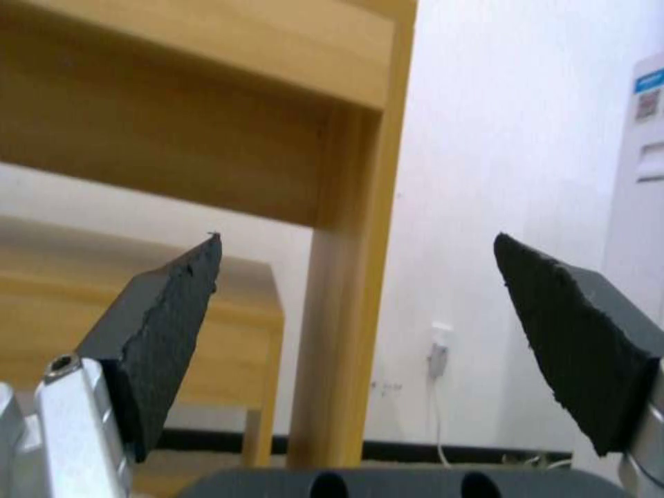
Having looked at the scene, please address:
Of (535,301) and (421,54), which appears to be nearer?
(535,301)

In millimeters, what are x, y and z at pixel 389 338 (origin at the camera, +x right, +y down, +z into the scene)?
(190, 229, 1138)

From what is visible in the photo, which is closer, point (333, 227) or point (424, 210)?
point (333, 227)

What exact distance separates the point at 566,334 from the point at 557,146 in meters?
1.42

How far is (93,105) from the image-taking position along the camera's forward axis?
1.939 feet

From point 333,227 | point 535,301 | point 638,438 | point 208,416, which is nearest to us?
point 638,438

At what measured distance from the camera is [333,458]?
16.49 inches

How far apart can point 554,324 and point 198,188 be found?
0.66 meters

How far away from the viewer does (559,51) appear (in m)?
1.22

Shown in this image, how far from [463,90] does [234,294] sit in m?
1.01

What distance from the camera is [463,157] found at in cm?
116.1

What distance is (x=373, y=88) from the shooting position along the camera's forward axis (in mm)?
363

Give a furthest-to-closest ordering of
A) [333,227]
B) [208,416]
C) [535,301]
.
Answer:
[208,416]
[333,227]
[535,301]

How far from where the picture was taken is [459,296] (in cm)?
118.8

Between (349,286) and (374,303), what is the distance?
0.06m

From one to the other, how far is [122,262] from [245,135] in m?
0.29

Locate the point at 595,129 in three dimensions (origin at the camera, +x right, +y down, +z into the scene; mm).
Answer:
(1004, -341, 1276)

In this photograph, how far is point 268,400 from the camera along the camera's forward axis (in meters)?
0.41

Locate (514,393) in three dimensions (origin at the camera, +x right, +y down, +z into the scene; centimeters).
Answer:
(69.1, 41.4, 126.8)

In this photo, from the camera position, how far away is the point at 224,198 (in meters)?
0.67

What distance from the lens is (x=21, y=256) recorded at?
15.50 inches

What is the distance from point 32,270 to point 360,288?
0.35 metres

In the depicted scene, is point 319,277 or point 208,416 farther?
point 208,416
